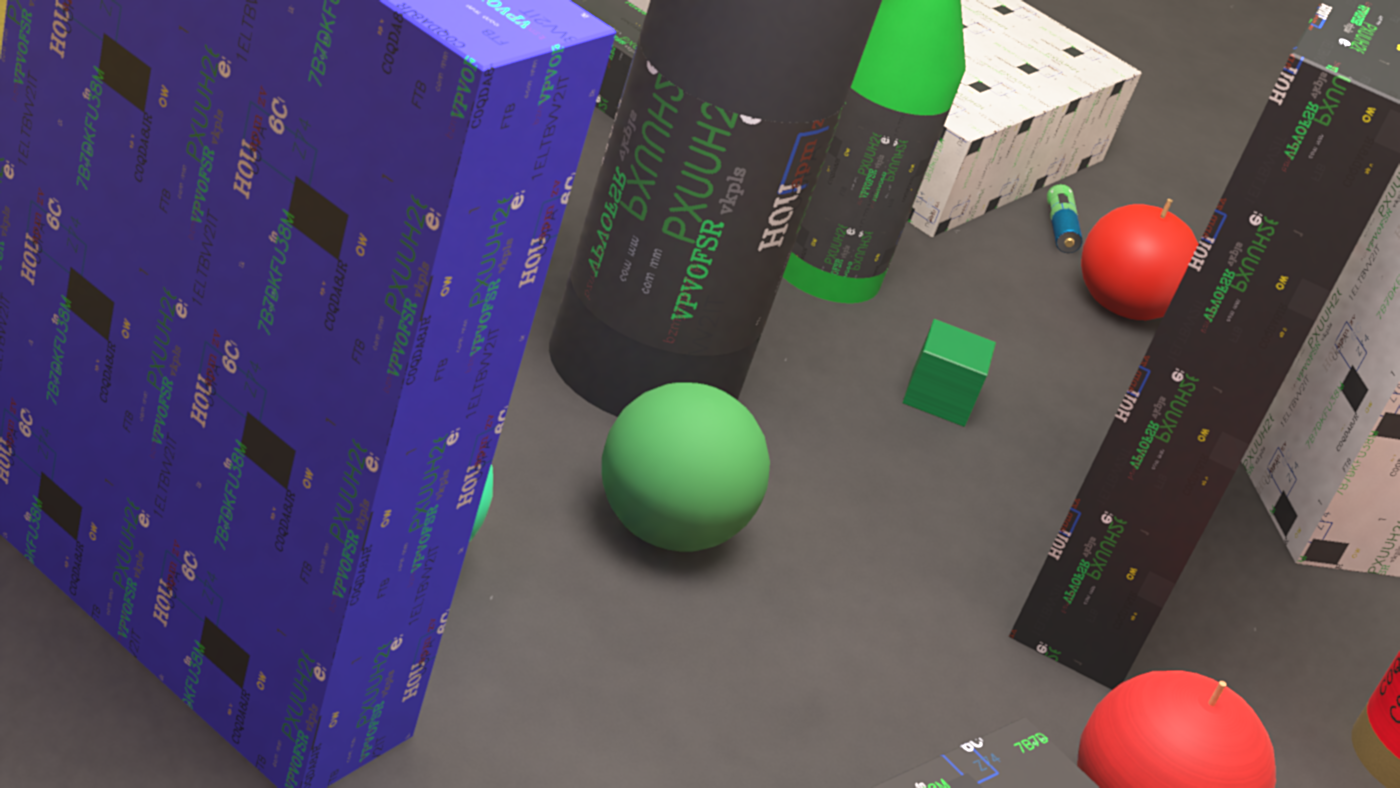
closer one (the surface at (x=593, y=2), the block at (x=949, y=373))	block at (x=949, y=373)
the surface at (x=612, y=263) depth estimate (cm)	91.8
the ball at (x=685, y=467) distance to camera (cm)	84.4
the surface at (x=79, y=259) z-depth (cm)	70.6
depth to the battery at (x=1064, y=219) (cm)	118.6
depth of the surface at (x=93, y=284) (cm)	70.5
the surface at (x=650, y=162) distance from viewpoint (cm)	88.8
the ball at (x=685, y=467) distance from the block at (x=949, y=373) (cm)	20.5
